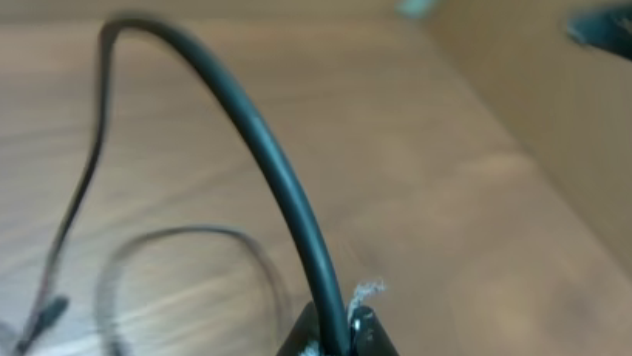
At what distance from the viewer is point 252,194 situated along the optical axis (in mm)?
607

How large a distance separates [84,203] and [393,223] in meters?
0.38

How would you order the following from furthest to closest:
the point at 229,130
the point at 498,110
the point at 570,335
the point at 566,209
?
1. the point at 498,110
2. the point at 566,209
3. the point at 570,335
4. the point at 229,130

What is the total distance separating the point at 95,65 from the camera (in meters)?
0.61

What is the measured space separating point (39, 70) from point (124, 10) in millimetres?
153

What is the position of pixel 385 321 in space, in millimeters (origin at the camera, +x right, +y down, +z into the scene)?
(82, 166, 591)

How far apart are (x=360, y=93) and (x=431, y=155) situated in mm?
157

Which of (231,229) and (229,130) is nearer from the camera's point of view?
(231,229)

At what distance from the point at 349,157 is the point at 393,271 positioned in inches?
7.01

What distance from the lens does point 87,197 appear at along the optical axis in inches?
20.04

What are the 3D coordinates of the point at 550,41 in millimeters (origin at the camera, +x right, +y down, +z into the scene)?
(441, -256, 903)

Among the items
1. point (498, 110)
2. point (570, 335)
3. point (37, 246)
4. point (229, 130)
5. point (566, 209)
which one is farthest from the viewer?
point (498, 110)

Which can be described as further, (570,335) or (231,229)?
(570,335)

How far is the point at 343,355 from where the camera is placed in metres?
0.08

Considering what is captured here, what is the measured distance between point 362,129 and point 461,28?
42.0 cm

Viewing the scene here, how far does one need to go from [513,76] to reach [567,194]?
0.829 feet

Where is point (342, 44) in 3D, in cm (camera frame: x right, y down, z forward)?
(4.8, -24.2, 89.6)

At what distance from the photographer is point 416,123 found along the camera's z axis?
33.88 inches

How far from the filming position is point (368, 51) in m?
0.93

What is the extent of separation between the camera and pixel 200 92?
2.171 feet

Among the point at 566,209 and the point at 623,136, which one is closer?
the point at 623,136

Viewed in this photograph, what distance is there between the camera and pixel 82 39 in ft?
2.04

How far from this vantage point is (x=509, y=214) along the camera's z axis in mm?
834
